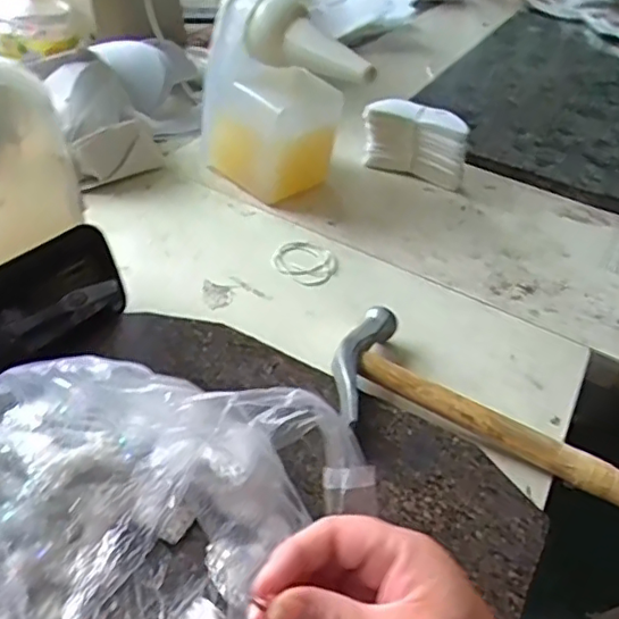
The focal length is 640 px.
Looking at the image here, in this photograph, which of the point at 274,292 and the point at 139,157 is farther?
the point at 139,157

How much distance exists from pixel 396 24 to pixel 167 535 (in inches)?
43.35

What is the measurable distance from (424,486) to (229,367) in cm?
16.3

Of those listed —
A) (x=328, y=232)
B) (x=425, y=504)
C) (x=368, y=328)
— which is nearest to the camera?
(x=425, y=504)

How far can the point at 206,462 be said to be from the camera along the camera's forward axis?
359 mm

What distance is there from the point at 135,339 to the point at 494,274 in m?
0.372

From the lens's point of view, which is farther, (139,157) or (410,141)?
(410,141)

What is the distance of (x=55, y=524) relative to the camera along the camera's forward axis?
0.343 m

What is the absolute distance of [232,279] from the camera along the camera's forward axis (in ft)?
1.908

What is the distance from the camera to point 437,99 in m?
1.071

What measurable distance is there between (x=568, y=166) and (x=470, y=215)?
8.06 inches

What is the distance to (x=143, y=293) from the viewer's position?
0.546m

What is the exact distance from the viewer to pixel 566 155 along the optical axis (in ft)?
2.914

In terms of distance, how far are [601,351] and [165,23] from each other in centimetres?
74.3

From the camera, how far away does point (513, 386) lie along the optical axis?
531 mm

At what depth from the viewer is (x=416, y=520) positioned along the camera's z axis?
0.401 metres

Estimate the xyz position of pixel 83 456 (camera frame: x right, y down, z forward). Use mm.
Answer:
(-124, 81, 352)

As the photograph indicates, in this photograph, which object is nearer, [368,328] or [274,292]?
[368,328]

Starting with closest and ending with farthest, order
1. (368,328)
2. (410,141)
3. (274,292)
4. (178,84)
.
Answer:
(368,328)
(274,292)
(410,141)
(178,84)

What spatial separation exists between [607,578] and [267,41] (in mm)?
1250

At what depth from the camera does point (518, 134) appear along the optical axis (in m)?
0.901

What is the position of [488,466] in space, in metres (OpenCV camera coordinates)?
(0.122, 0.107, 0.439)

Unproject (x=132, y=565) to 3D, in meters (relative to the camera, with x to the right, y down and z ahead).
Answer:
(-0.089, 0.128, 0.322)
